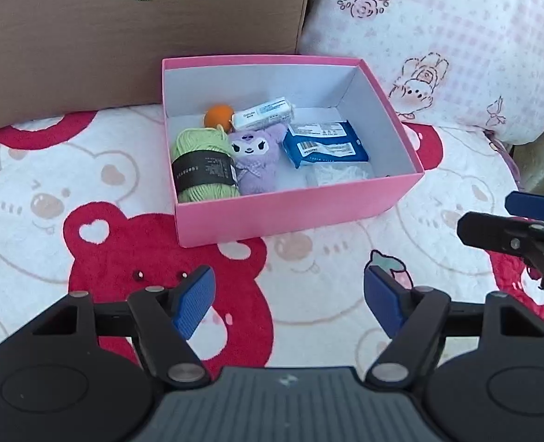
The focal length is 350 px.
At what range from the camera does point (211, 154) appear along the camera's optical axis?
0.37 metres

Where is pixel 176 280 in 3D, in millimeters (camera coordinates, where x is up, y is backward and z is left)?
(-67, -376, 106)

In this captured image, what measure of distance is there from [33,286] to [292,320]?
306 mm

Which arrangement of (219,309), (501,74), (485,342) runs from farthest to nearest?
(501,74)
(219,309)
(485,342)

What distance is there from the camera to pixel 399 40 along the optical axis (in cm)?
44.4

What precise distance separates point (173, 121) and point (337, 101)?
0.26m

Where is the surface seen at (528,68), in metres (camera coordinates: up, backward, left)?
(0.281, -0.478, -0.489)

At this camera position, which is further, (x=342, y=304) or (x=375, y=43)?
(x=375, y=43)

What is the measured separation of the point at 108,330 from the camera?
0.296ft

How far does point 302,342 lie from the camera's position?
1.227 feet

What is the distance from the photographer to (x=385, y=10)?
1.319 feet

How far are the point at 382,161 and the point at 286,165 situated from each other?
13.5 centimetres

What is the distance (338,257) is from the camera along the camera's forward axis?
0.43m

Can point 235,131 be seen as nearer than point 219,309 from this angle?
No

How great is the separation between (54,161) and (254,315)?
1.090ft

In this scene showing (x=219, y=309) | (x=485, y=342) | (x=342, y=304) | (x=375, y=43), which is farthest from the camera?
(x=375, y=43)

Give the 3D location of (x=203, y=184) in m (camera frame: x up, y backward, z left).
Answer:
(0.037, -0.355, 0.071)

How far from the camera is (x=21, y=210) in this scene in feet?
1.19

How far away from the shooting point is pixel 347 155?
48.2cm

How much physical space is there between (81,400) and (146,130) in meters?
0.46

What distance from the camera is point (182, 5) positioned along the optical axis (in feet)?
1.15

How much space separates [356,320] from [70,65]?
19.26 inches

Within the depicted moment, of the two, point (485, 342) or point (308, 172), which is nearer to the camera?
point (485, 342)
